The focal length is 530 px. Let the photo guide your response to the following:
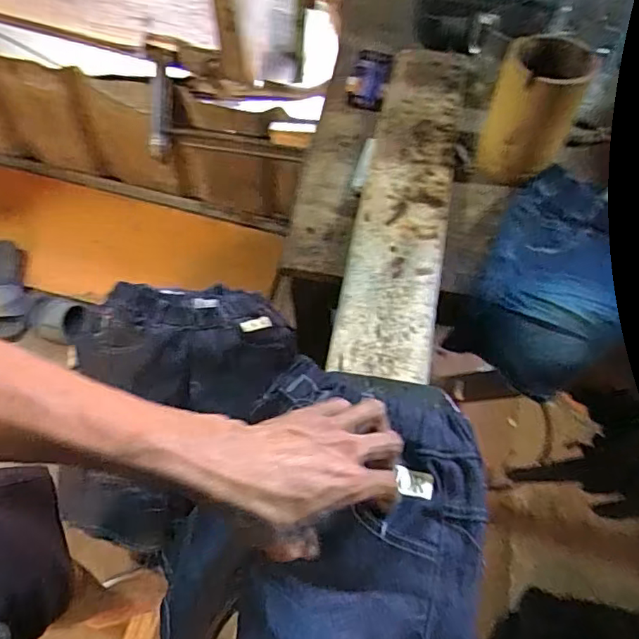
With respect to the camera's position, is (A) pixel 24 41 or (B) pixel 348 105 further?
(A) pixel 24 41

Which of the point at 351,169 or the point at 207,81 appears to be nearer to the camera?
the point at 351,169

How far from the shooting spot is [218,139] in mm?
1408

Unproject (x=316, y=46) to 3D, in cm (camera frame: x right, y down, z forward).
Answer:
(-0.8, -66.2, 128.7)

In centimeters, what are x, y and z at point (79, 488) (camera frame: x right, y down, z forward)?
(-45.9, 32.2, 101.2)

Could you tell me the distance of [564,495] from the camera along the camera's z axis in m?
1.347

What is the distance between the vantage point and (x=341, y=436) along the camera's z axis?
1.223 feet

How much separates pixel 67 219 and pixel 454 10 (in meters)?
1.342

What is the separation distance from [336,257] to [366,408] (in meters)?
0.244

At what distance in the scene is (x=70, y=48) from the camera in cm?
143.6

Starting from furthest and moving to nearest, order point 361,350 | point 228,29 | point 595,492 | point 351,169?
point 228,29 → point 595,492 → point 351,169 → point 361,350

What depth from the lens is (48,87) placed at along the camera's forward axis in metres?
1.485

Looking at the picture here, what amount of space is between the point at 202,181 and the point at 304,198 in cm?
115.7

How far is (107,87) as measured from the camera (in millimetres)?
1465

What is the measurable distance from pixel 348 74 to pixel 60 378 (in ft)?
2.015

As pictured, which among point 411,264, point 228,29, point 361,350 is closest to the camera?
point 361,350

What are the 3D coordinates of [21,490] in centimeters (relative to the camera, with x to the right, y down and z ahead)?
(-42.5, 24.4, 75.5)

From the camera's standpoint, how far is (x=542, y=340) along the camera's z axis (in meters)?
0.588

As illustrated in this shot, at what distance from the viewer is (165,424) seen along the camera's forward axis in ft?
1.056

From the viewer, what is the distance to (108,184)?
1743 mm

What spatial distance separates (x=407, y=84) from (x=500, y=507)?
1058 millimetres

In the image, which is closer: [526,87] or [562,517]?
[526,87]

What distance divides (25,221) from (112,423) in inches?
62.71
